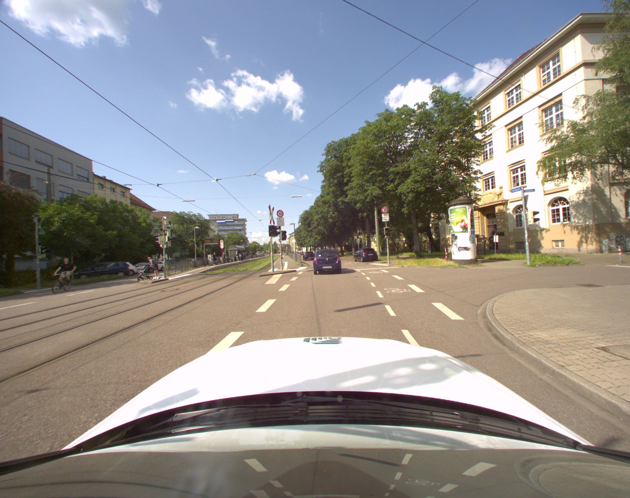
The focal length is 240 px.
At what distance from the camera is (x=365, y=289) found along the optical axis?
346 inches

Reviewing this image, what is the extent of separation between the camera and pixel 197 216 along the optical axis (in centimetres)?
5847

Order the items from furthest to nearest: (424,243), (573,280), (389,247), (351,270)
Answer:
(389,247), (424,243), (351,270), (573,280)

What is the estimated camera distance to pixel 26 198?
754 inches

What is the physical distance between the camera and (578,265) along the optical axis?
12447mm

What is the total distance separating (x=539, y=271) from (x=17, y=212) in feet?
116

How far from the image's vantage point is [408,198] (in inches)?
698

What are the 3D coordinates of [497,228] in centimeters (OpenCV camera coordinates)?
(1995, -207, 2634)

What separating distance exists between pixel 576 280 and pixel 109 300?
56.2ft

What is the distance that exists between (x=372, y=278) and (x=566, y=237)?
20206mm

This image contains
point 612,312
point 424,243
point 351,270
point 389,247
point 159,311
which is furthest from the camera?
point 389,247

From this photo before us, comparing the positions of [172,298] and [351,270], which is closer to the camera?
[172,298]

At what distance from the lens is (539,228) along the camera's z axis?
2205 centimetres

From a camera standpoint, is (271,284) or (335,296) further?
(271,284)

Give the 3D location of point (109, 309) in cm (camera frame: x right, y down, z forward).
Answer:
(-618, 181, 696)

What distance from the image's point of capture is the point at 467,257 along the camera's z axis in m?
15.1

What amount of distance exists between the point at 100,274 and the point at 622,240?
147 feet

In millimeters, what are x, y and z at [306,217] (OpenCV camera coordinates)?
(-2513, -5600, 44374)

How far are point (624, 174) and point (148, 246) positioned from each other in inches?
1956

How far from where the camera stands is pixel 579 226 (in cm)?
1897

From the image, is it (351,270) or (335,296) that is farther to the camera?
(351,270)

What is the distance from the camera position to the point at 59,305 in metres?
8.38

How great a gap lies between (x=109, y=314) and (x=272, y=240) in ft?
33.1
